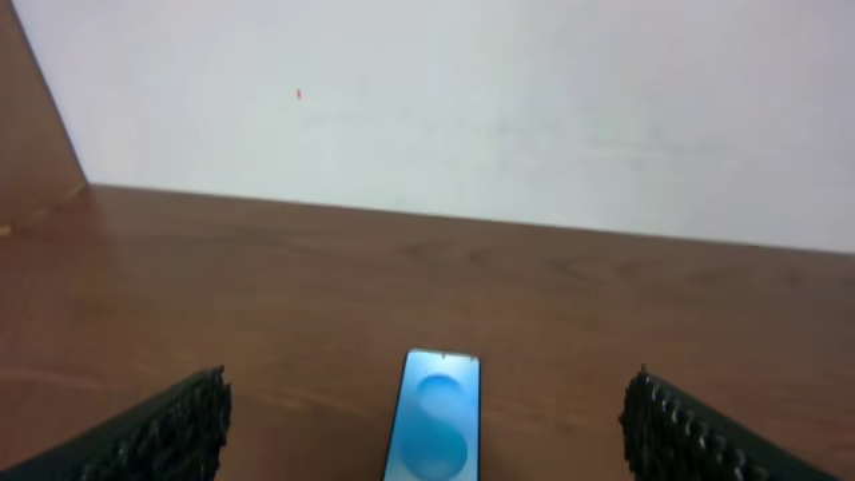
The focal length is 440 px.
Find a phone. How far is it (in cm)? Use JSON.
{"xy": [434, 441], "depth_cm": 35.6}
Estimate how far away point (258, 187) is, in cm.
66.7
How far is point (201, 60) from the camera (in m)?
0.57
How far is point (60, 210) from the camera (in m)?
0.61
